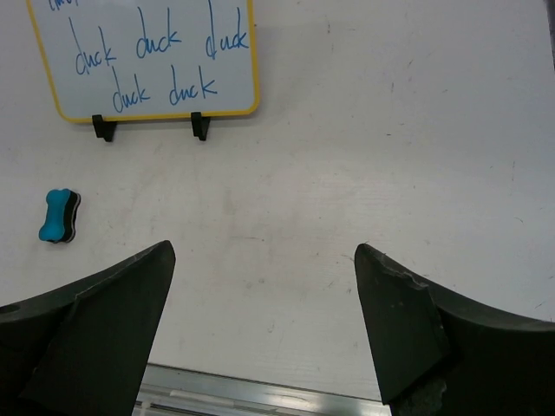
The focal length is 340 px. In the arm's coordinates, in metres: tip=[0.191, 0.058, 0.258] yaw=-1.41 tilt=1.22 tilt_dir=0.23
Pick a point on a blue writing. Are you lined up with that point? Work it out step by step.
Blue writing: at (147, 45)
Where the gripper would land if it went straight down: (313, 297)
Offset right in the picture ≈ -0.192 m
Offset up in the picture ≈ 0.303 m
Picture right, in the arm's axes = (cos(yaw), sin(yaw)) = (cos(-1.41), sin(-1.41)) = (0.160, -0.987)
Picture up, in the arm's axes = (-sin(yaw), cos(yaw)) = (0.987, 0.160)
Move = offset right · picture right + offset up · picture up = -0.192 · (0.160, -0.987) + 0.303 · (0.987, 0.160) = (0.268, 0.238) m
New position = tip + move = (0.191, 0.058) + (0.268, 0.238) = (0.459, 0.296) m
Length of the move = √(0.268² + 0.238²) = 0.358 m
Lined up (within 0.02 m)? 0.358 ≥ 0.02, so no
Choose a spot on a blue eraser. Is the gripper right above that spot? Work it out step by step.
Blue eraser: at (58, 229)
Where the gripper would land if it went straight down: (313, 297)
Offset right in the picture ≈ -0.328 m
Offset up in the picture ≈ 0.087 m
Picture right, in the arm's axes = (cos(yaw), sin(yaw)) = (cos(-1.41), sin(-1.41)) = (0.160, -0.987)
Picture up, in the arm's axes = (-sin(yaw), cos(yaw)) = (0.987, 0.160)
Move = offset right · picture right + offset up · picture up = -0.328 · (0.160, -0.987) + 0.087 · (0.987, 0.160) = (0.033, 0.338) m
New position = tip + move = (0.191, 0.058) + (0.033, 0.338) = (0.224, 0.396) m
Length of the move = √(0.033² + 0.338²) = 0.340 m
Lined up (within 0.02 m)? 0.340 ≥ 0.02, so no
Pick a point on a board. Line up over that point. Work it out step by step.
Board: at (137, 60)
Where the gripper would land if it went straight down: (313, 297)
Offset right in the picture ≈ -0.211 m
Offset up in the picture ≈ 0.293 m
Picture right, in the arm's axes = (cos(yaw), sin(yaw)) = (cos(-1.41), sin(-1.41)) = (0.160, -0.987)
Picture up, in the arm's axes = (-sin(yaw), cos(yaw)) = (0.987, 0.160)
Move = offset right · picture right + offset up · picture up = -0.211 · (0.160, -0.987) + 0.293 · (0.987, 0.160) = (0.255, 0.255) m
New position = tip + move = (0.191, 0.058) + (0.255, 0.255) = (0.446, 0.313) m
Length of the move = √(0.255² + 0.255²) = 0.361 m
Lined up before moving (within 0.02 m)? 0.361 ≥ 0.02, so no
